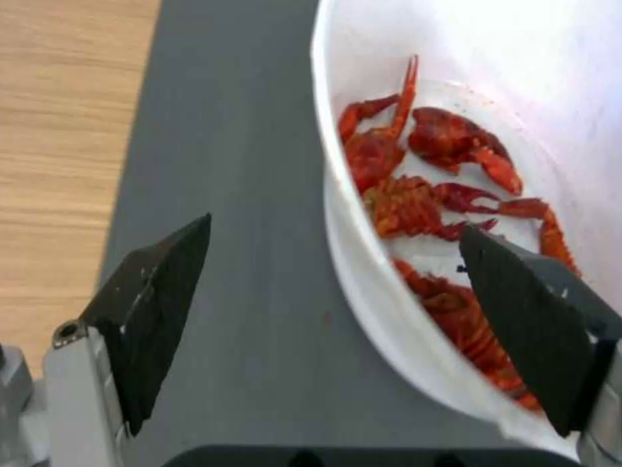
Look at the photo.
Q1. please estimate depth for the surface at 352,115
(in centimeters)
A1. Its depth is about 21.5 cm.

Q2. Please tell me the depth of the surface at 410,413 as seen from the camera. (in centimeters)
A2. Approximately 18.7 cm.

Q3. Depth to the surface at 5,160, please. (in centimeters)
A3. Somewhere near 20.2 cm.

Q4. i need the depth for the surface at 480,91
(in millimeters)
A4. Around 240 mm.

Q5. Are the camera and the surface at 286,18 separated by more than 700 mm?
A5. nope

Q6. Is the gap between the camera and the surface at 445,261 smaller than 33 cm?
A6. yep

